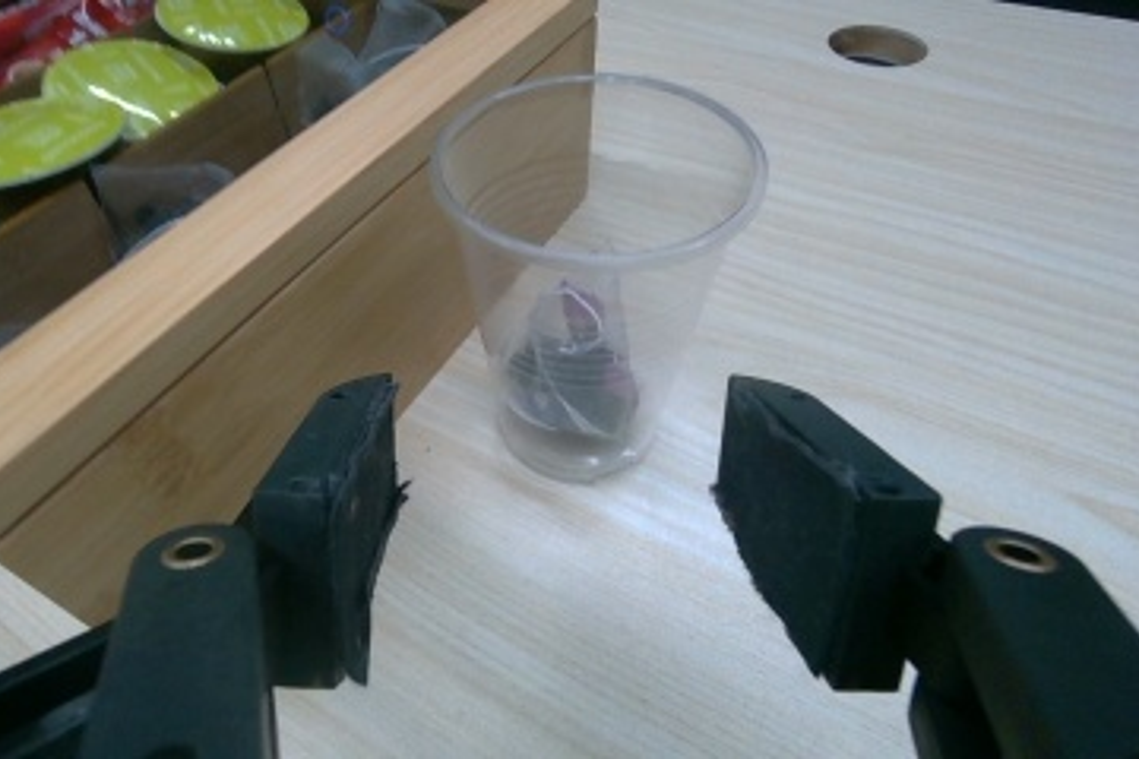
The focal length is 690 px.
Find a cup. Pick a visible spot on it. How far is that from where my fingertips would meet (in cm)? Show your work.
Where the fingertips would meet: pixel (553, 419), depth ≈ 11.2 cm
Cup: pixel (599, 169), depth ≈ 18.3 cm
Forward = object depth - fingertip depth = 18.3 - 11.2 = 7.1 cm
Right of the fingertips ≈ 1.8 cm
Down from the fingertips ≈ -6.3 cm
Straight-line distance = sqrt(forward^2 + right^2 + down^2) = sqrt(7.1^2 + 1.8^2 + (-6.3)^2) = 9.7 cm
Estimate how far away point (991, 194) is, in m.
0.282
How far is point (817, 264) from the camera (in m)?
0.258
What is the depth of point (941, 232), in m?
0.268
